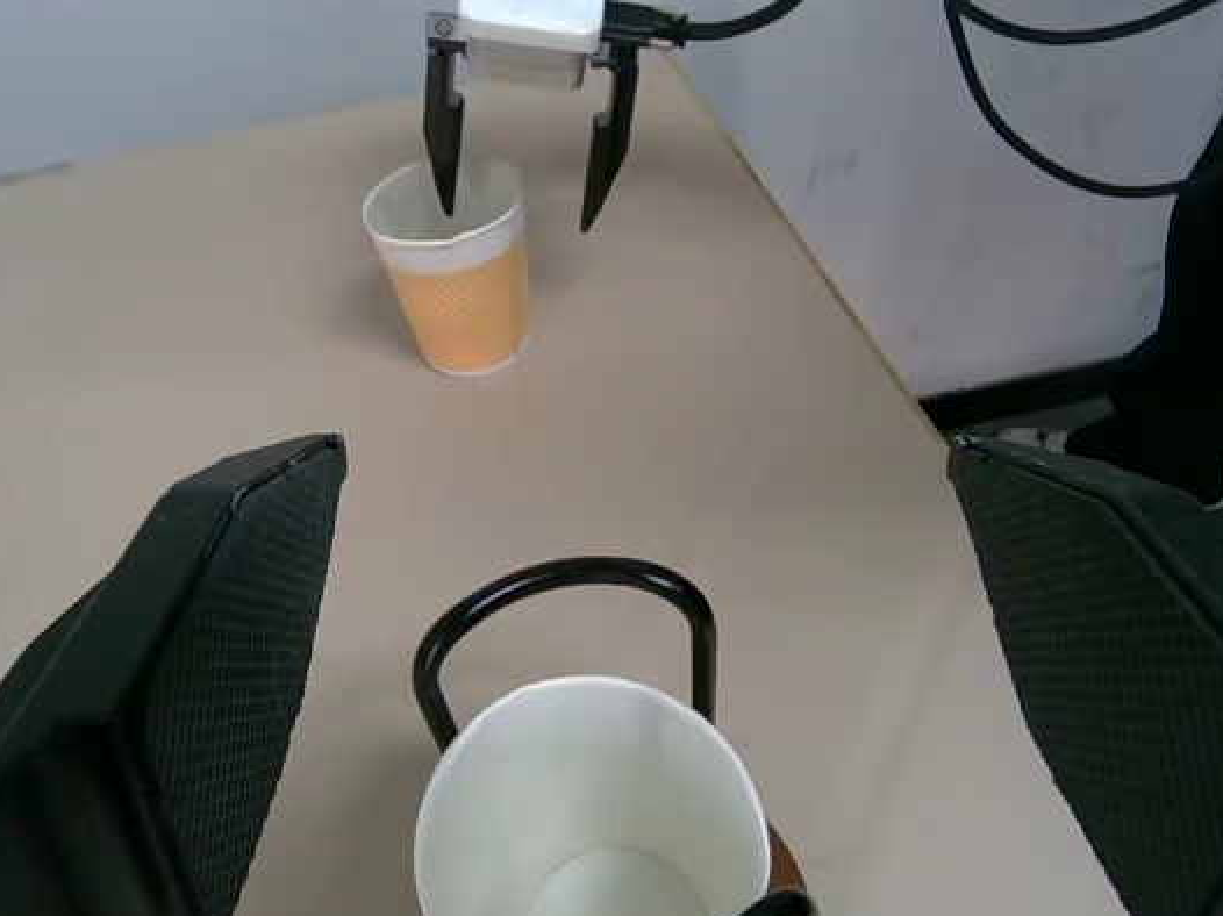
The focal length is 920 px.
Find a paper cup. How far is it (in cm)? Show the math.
Location: (456, 268)
Endpoints: (388, 273), (525, 264)
Apparent size = √((525 − 388)² + (273 − 264)²) = 137 px
True size ≈ 6.2 cm
Distance from the camera = focal length × true size ÷ apparent size = 920 × 6.2 ÷ 137 = 41.6 cm
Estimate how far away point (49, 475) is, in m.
0.434
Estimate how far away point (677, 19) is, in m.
0.364
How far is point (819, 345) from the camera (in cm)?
42.4
